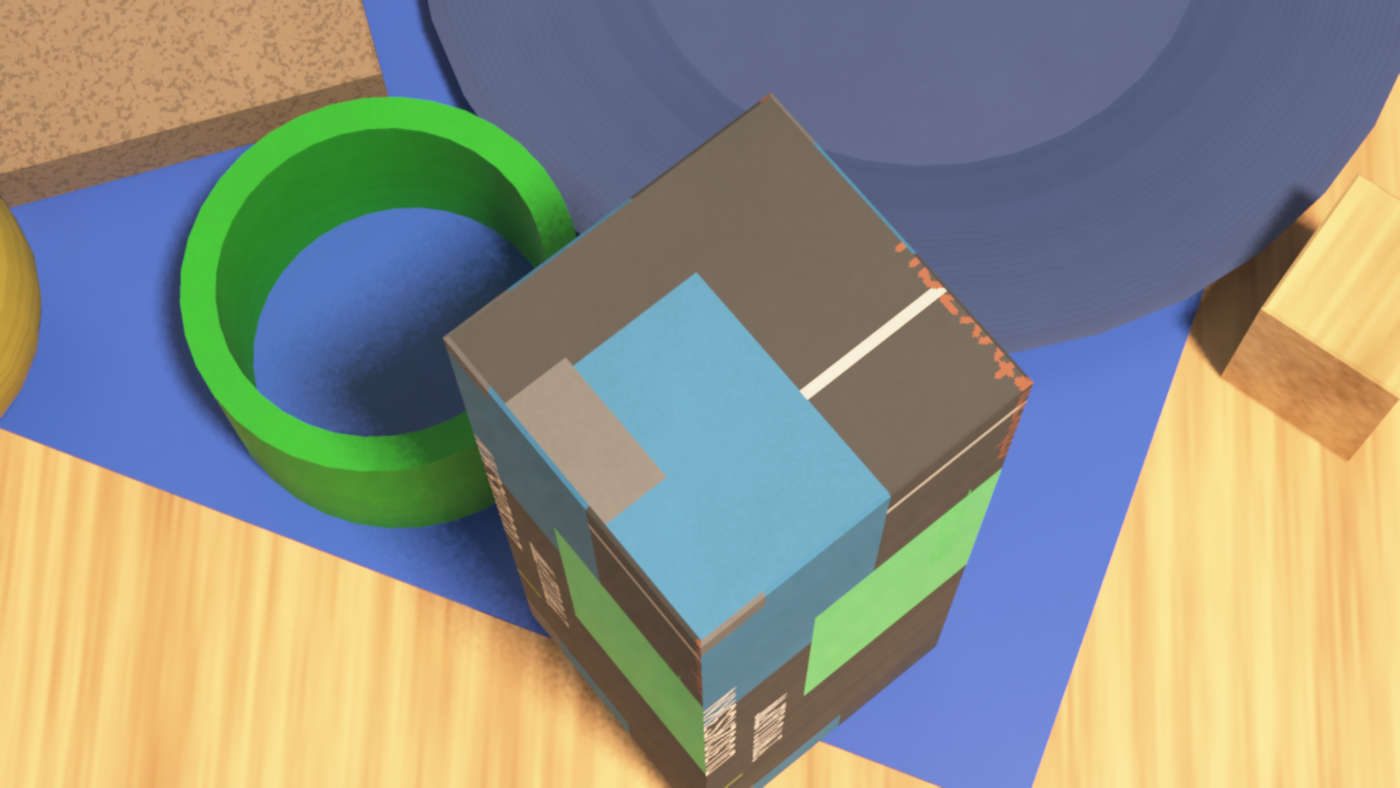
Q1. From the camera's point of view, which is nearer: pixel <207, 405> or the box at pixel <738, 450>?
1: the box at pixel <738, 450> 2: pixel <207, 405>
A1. 1: the box at pixel <738, 450>

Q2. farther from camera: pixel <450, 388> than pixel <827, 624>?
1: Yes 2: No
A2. 1: Yes

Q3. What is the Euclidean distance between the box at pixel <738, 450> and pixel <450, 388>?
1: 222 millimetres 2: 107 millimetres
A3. 1: 222 millimetres

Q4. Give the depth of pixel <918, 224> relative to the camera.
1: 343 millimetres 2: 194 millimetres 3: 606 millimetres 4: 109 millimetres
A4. 3: 606 millimetres

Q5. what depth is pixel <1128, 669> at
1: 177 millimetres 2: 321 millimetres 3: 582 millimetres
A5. 3: 582 millimetres

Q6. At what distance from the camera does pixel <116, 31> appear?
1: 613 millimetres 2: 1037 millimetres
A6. 1: 613 millimetres

